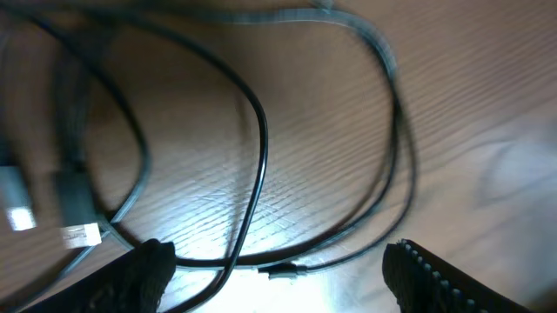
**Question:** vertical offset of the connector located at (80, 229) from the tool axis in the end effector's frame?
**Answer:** 0.8 in down.

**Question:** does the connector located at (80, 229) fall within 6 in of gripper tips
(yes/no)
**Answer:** Yes.

